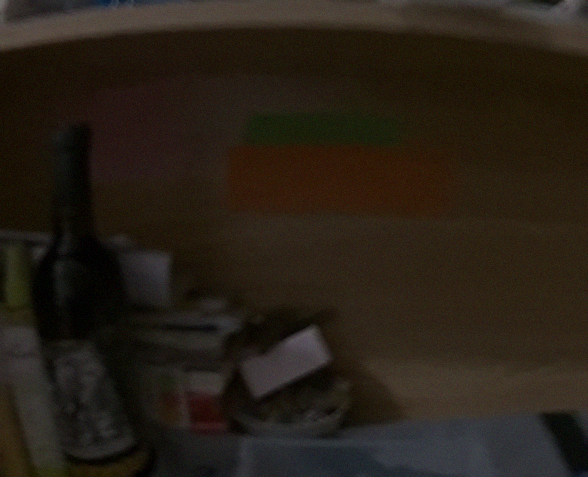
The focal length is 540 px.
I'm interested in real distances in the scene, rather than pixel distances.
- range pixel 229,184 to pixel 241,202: 0.8 inches
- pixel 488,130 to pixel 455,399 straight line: 10.9 inches
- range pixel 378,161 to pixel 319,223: 3.1 inches
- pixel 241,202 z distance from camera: 19.7 inches
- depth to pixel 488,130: 18.5 inches
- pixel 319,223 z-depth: 19.7 inches
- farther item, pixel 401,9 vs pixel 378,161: Pixel 378,161
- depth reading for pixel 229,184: 19.6 inches
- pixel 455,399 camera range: 20.5 inches
